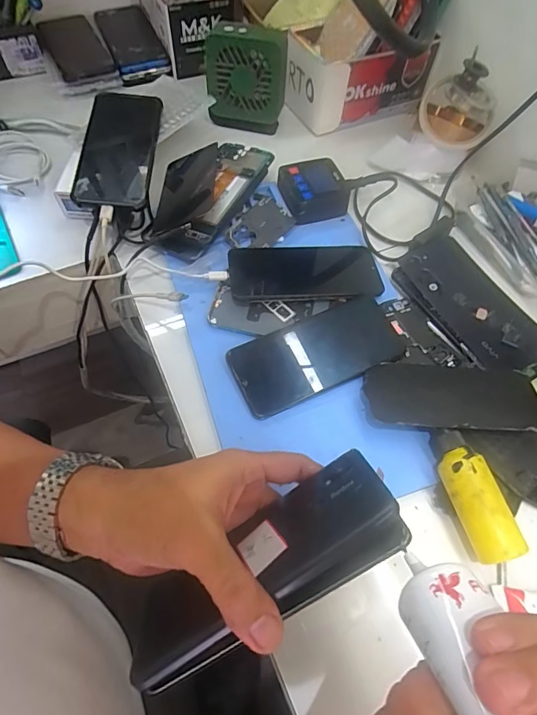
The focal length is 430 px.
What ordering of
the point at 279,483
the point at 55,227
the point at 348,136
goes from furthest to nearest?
the point at 348,136 → the point at 55,227 → the point at 279,483

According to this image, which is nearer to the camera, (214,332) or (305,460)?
(305,460)

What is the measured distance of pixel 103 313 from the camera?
0.54 meters

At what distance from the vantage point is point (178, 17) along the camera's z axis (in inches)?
22.52

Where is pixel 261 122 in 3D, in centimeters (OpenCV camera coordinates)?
(-0.9, -31.4, 57.5)

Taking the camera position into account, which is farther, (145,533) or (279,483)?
(279,483)

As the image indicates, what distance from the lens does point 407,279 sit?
459mm

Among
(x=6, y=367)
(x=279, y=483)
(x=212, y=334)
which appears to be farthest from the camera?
(x=6, y=367)

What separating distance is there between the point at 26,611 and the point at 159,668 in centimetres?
13.1

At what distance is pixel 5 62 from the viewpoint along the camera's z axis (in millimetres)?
606

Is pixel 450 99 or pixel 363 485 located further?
pixel 450 99

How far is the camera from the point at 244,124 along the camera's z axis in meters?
0.57

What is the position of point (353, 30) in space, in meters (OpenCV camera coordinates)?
(0.102, -0.393, 0.519)

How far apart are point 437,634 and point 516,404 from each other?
9.75 inches

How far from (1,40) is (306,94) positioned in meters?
0.42

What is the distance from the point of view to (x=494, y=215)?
49.1 centimetres

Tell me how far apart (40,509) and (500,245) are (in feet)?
1.65

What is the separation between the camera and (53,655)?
11.63 inches

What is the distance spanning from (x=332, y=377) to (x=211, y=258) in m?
0.17

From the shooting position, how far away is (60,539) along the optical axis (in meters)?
0.27

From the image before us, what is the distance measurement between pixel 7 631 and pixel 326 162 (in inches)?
20.55

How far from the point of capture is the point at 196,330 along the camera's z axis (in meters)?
0.42

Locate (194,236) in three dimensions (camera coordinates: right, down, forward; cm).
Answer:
(-7.7, -12.6, 44.9)
